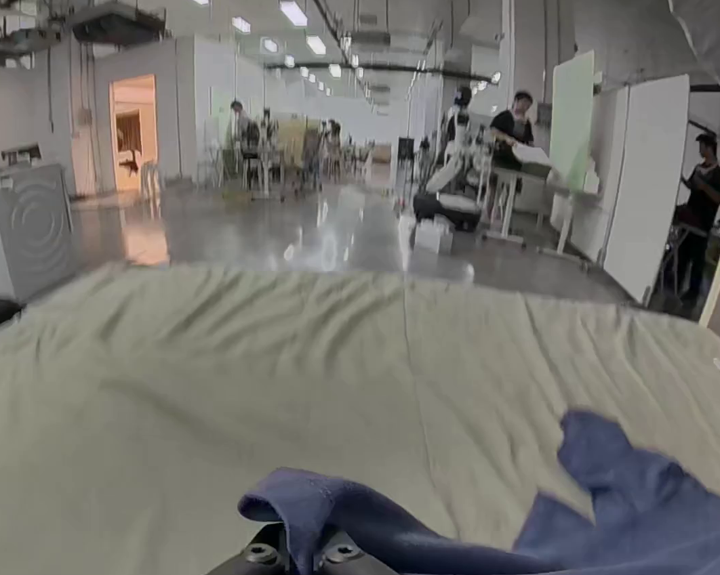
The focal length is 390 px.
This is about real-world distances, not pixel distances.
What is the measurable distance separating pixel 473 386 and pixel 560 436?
154 mm

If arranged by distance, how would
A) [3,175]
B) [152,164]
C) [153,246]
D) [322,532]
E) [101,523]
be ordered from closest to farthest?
[322,532], [101,523], [3,175], [153,246], [152,164]

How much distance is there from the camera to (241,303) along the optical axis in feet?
2.549

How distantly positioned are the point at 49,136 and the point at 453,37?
7.436 m

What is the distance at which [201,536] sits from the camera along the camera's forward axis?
28.1cm

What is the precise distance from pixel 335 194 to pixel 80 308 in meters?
5.142

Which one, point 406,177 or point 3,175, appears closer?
point 3,175

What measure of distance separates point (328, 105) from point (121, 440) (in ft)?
23.772

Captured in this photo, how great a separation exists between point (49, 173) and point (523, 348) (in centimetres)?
262.1

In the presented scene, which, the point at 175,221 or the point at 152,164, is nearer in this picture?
the point at 175,221

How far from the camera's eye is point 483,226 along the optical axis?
13.762ft

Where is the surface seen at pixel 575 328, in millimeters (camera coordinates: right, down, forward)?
(508, 76, 828)

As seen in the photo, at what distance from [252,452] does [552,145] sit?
15.648 ft

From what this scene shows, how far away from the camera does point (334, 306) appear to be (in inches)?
31.40

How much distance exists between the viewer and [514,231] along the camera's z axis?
4.308m

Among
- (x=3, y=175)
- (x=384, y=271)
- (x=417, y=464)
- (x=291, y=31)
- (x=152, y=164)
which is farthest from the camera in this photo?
(x=291, y=31)

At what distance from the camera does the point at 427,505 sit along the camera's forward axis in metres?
0.350

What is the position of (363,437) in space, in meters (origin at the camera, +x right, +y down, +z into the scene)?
(0.007, 0.179, 0.440)

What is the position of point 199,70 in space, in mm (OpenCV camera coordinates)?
(-2614, -3990, 5853)

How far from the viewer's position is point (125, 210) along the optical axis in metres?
4.709

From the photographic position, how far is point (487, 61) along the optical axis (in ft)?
20.561

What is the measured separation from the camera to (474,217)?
12.891 feet

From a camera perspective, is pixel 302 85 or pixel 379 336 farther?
pixel 302 85
